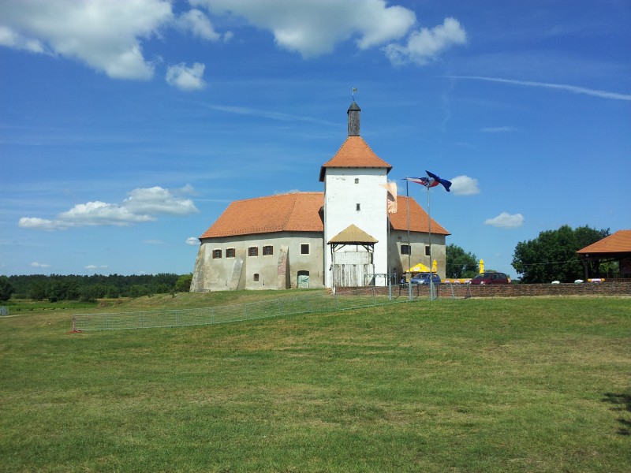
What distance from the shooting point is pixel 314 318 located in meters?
28.1

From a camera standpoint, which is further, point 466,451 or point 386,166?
point 386,166

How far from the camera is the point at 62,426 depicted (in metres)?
11.0

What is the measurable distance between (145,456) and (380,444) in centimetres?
362

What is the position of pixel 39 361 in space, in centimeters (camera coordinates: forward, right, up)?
(2105, -979, -444)

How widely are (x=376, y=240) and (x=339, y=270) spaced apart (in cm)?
397

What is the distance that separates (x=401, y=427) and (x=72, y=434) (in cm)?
574

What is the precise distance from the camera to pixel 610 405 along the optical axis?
38.1ft

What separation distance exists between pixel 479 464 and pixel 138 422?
6.24m

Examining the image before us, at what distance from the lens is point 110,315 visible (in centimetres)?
3572

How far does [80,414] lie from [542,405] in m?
9.22

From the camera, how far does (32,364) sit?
20.2 metres

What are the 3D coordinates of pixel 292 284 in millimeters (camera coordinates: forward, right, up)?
(53844, -2113, -4334)

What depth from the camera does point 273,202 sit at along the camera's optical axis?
198ft

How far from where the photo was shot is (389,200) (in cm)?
4859

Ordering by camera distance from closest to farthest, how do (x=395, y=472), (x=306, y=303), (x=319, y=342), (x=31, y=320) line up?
(x=395, y=472)
(x=319, y=342)
(x=306, y=303)
(x=31, y=320)

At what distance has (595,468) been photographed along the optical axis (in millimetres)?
8094

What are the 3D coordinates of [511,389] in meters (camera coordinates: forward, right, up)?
(13.40, 4.43, -3.47)

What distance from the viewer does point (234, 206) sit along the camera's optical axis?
65000 mm

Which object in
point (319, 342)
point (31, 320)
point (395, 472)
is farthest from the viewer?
point (31, 320)

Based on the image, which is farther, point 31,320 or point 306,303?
point 31,320

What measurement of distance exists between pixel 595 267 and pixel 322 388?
41.3m

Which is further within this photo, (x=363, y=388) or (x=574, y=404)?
(x=363, y=388)
